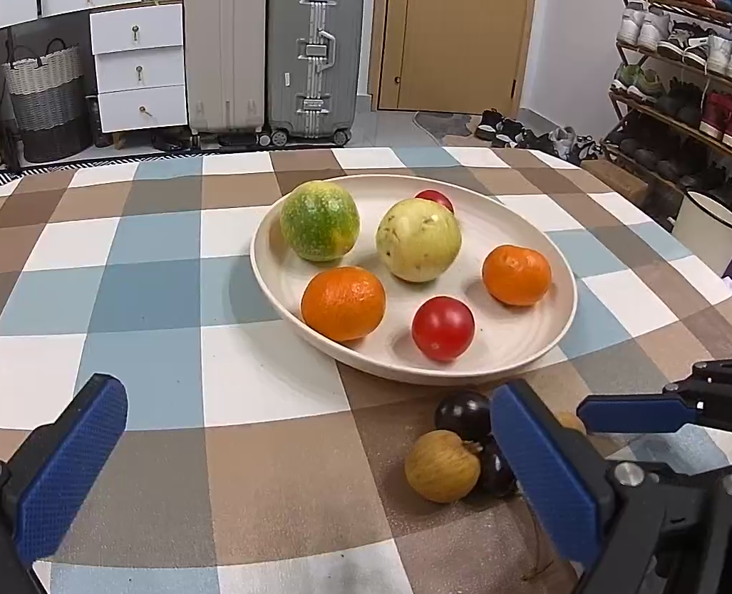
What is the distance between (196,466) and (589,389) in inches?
7.83

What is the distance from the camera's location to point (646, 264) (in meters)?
0.324

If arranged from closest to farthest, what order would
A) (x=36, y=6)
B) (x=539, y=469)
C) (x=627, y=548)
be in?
(x=627, y=548) < (x=539, y=469) < (x=36, y=6)

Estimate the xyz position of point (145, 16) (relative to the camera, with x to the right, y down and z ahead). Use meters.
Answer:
(-0.735, -0.956, 1.129)

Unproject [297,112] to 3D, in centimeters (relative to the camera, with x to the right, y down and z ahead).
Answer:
(-24.4, -68.5, 151.1)

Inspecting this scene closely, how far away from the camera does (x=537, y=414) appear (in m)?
0.086

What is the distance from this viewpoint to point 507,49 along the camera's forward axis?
2.126 meters

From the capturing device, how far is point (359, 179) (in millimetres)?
312

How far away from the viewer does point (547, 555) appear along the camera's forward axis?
142 mm

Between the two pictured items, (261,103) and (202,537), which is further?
(261,103)

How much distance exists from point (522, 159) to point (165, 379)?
0.447 m

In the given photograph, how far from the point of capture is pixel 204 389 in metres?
0.187

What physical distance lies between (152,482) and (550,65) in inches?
106.52

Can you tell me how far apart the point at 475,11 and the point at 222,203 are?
89.62 inches

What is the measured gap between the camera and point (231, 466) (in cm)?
16.0

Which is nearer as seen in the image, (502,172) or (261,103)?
(502,172)

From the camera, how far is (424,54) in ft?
6.637

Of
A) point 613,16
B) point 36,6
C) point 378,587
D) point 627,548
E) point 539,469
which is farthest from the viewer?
point 613,16

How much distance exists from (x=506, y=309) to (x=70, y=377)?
240 millimetres

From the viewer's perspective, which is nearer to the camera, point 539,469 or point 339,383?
point 539,469

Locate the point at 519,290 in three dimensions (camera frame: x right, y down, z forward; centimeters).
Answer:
(8.8, -0.2, 24.0)

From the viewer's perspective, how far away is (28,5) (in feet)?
3.045

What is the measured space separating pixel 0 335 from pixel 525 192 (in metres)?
0.440
